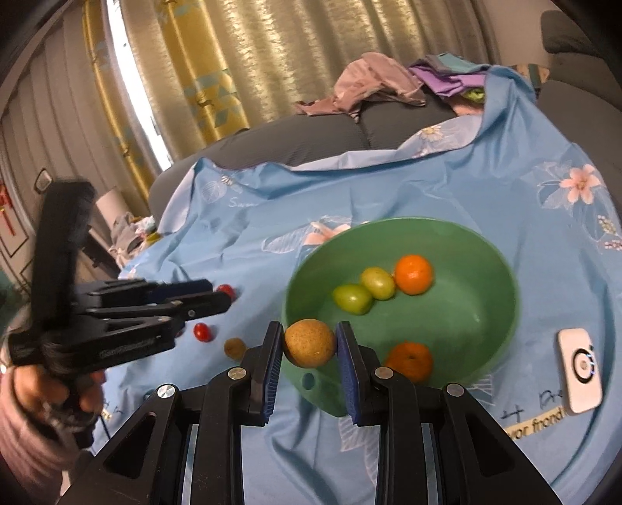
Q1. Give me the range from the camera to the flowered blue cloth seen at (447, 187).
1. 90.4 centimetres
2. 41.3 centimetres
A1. 2. 41.3 centimetres

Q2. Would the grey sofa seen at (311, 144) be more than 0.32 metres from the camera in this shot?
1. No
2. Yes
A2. 2. Yes

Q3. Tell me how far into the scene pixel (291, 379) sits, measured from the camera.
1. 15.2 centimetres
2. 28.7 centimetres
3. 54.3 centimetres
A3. 1. 15.2 centimetres

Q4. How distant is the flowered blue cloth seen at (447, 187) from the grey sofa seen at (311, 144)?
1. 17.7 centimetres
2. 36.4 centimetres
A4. 2. 36.4 centimetres

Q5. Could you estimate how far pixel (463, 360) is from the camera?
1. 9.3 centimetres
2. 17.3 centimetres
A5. 2. 17.3 centimetres

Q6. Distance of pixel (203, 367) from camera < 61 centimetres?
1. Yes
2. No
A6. 1. Yes

